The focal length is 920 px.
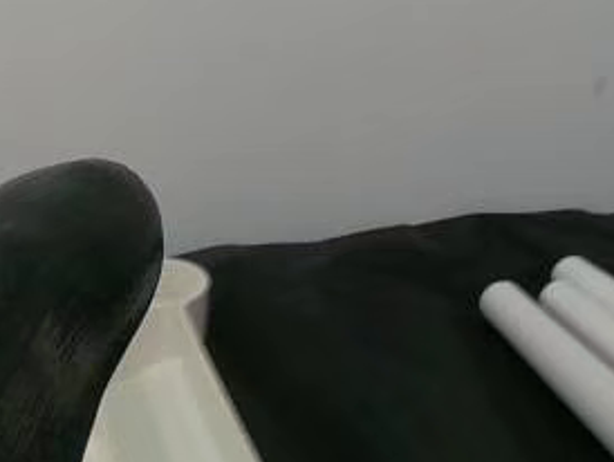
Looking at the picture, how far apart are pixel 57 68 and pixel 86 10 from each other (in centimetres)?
3.7

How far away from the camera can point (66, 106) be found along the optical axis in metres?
0.524

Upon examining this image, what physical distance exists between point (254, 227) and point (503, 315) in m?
0.169

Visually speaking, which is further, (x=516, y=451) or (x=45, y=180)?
(x=516, y=451)

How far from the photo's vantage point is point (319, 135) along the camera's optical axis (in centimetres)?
59.0

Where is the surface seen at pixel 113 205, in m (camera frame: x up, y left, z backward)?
(0.003, 0.019, -0.091)

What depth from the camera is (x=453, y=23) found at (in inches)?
23.70

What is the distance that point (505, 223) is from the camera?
666mm

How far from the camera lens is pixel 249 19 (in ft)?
1.793

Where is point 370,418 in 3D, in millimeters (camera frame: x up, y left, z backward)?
(-93, -33, -465)

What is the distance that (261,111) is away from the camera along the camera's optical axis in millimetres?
570

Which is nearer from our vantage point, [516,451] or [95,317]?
[95,317]

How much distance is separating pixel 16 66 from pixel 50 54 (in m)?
0.019

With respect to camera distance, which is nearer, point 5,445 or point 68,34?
point 5,445

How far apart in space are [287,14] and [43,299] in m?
0.500

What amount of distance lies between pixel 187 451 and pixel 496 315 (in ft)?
0.693

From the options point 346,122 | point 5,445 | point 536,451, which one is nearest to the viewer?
point 5,445

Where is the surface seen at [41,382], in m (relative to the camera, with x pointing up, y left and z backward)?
(-0.012, 0.020, -0.072)

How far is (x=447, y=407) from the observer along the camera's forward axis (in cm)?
47.0

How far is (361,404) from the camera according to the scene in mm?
475

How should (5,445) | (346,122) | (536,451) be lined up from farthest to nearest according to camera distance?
(346,122) → (536,451) → (5,445)

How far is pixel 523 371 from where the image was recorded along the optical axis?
506mm

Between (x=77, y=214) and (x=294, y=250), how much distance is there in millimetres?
528
